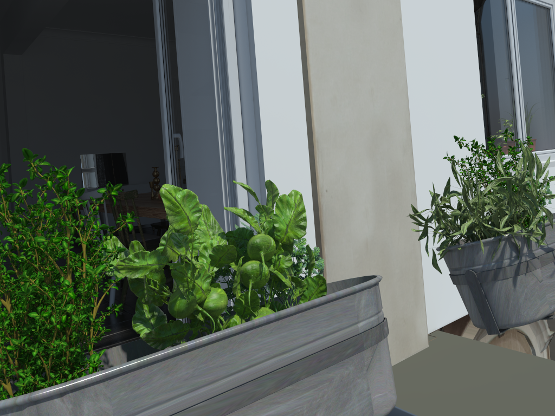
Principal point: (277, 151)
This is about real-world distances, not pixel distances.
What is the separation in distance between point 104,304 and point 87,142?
435 centimetres

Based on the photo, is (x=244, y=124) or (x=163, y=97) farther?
(x=163, y=97)

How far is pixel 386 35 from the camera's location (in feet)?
7.23

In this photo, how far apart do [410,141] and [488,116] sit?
1.24 m

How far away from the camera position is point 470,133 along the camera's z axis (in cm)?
279

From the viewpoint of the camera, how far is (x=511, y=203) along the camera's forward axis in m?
0.83

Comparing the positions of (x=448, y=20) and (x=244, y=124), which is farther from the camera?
(x=448, y=20)

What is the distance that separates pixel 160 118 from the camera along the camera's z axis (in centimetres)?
803

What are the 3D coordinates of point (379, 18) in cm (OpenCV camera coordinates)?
(47, -61, 218)

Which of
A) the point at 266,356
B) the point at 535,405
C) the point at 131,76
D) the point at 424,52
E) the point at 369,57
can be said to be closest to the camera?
the point at 266,356

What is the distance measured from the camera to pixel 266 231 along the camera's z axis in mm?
555

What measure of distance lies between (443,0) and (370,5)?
2.53ft

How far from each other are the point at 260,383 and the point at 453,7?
2739 mm

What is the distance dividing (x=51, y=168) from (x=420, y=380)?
1899mm

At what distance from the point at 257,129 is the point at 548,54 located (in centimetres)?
314

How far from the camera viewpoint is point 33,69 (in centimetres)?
686

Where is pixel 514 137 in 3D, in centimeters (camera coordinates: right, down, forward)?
(169, -10, 342)

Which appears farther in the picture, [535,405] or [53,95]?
[53,95]

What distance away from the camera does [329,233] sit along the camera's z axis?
1901mm

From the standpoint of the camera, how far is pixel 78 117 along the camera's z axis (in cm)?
720

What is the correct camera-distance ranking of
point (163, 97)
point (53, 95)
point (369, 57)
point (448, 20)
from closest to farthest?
point (369, 57) → point (163, 97) → point (448, 20) → point (53, 95)

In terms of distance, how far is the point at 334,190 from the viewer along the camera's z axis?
1.93 m

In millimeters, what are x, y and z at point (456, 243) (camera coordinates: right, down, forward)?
(349, 180, 932)
